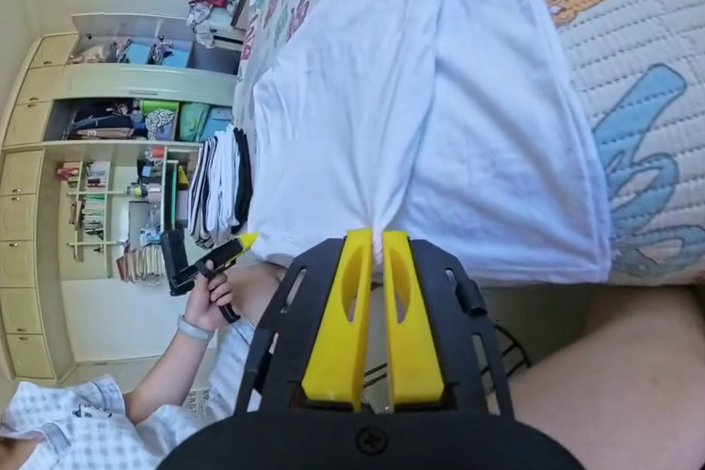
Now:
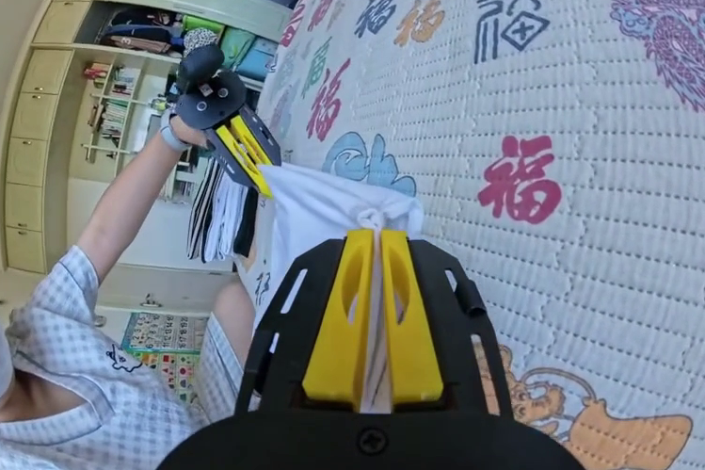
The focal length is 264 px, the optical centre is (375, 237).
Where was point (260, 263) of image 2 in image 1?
[263, 189]
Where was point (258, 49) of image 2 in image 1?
[214, 117]
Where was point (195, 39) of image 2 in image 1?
[155, 120]
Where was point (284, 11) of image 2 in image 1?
[230, 79]
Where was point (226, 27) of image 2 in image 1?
[181, 103]
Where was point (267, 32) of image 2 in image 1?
[219, 100]
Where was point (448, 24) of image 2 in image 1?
out of view
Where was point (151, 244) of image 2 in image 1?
[156, 331]
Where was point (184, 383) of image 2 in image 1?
hidden
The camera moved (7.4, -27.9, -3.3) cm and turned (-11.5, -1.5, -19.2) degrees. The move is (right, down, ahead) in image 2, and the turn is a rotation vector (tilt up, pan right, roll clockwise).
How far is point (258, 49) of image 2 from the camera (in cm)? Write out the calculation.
In image 1: (214, 117)
Lens distortion: too large to triangulate
Depth ≈ 170.4 cm
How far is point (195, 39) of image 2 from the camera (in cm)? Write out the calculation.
In image 1: (155, 120)
Lens distortion: too large to triangulate
Depth ≈ 139.8 cm
